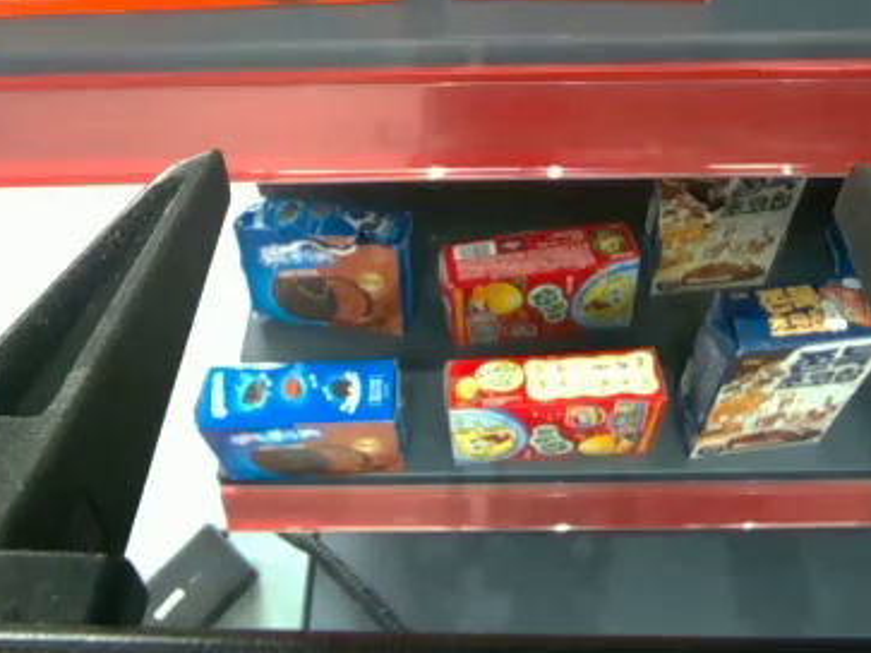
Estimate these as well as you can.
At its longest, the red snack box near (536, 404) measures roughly 5.6 inches.
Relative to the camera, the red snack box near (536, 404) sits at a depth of 20.8 inches.
